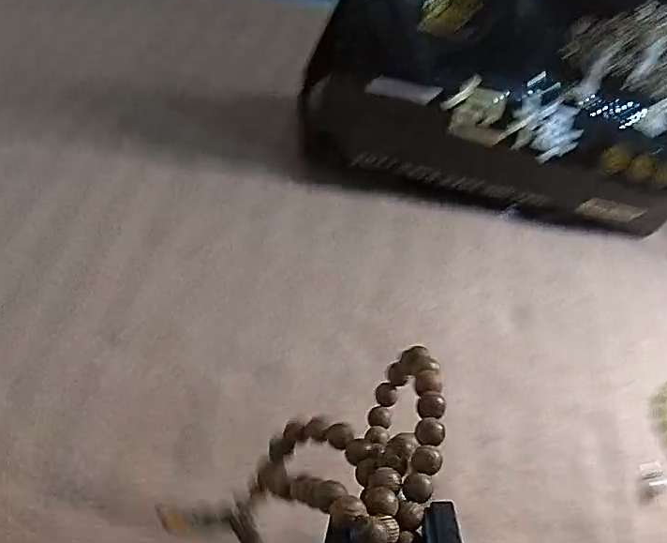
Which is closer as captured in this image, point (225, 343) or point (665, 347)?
point (225, 343)

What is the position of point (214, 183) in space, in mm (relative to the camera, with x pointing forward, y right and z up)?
(266, -56, 42)

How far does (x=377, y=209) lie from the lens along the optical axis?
282mm

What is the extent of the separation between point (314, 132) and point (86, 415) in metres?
0.16

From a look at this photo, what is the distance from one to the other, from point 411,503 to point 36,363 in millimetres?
146

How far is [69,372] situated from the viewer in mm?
188

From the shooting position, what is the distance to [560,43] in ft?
0.81

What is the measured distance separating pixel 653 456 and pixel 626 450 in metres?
0.02

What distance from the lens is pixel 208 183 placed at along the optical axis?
26.5cm

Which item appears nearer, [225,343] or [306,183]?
[225,343]

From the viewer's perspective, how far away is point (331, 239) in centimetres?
26.0

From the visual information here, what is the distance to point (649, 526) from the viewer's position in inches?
7.89

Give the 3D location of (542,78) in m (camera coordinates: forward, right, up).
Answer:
(0.255, 0.097, 0.096)

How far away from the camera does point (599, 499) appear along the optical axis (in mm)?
204

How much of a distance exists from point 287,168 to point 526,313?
0.448ft

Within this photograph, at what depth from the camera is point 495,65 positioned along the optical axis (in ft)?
0.81

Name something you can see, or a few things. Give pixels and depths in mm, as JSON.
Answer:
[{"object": "wooden bead mala", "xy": [397, 474], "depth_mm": 116}]
